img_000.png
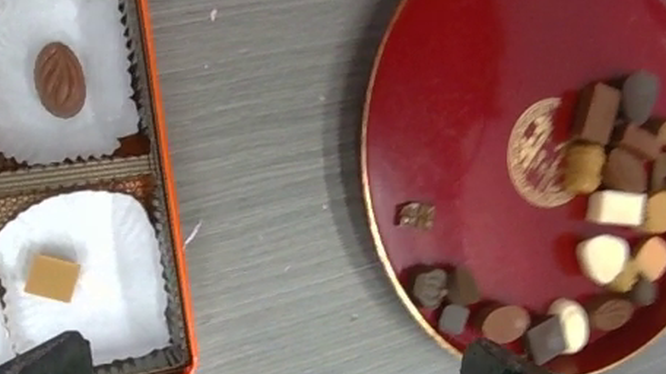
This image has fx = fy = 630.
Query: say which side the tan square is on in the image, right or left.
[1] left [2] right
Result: 1
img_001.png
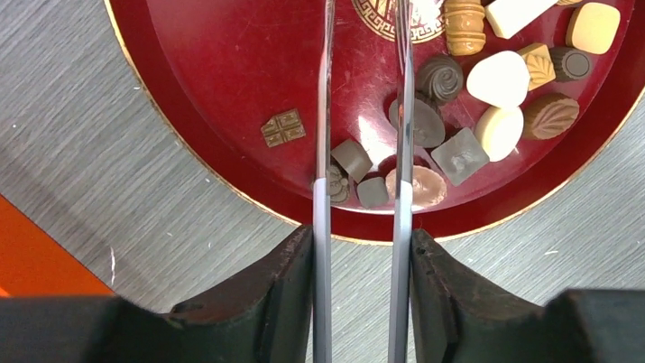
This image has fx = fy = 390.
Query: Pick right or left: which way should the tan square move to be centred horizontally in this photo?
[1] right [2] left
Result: 2
